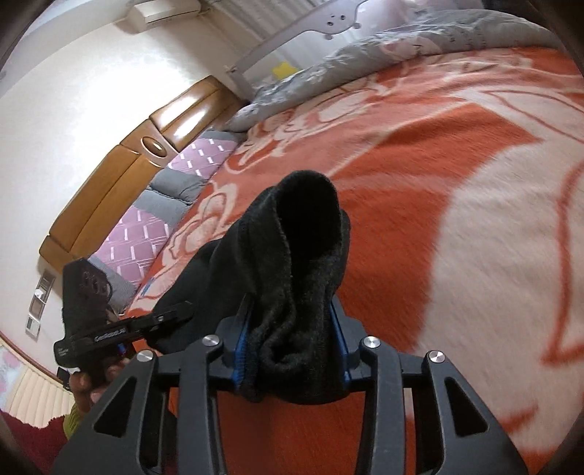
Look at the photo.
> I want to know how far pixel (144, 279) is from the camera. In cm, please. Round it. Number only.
79
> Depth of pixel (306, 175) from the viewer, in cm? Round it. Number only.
10
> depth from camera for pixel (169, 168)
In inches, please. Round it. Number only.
41
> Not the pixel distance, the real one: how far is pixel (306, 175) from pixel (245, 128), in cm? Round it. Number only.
128
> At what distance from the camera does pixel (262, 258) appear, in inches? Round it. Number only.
4
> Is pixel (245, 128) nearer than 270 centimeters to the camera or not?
yep
